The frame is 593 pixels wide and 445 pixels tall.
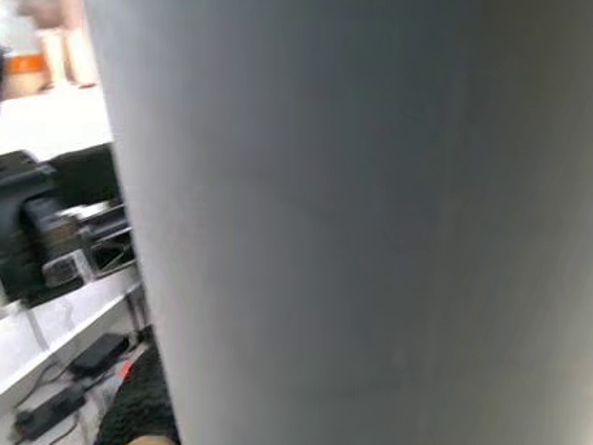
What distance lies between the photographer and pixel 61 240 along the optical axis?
0.170 meters

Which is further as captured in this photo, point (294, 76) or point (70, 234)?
point (70, 234)

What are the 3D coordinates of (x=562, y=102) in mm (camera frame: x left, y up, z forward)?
(-24, 11, 49)

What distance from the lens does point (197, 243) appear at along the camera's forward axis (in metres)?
0.056

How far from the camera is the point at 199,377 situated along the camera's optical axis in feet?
0.197

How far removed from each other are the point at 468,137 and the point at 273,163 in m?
0.018

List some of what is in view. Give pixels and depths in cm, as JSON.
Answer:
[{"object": "held table leg", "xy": [368, 236], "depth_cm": 5.0}]

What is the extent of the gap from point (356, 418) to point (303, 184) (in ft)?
0.080

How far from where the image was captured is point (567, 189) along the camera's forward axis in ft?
0.164

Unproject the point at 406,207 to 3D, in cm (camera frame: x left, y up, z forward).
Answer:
(-1.0, 0.1, 5.0)

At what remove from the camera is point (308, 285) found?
5.2cm

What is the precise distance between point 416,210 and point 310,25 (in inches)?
0.76

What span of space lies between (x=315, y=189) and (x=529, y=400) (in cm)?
2.9

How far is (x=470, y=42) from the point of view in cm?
4.7

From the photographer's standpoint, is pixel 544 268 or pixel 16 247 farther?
pixel 16 247

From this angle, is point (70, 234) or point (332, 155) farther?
point (70, 234)

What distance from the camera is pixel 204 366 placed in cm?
5.9

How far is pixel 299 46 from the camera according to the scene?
0.158 feet
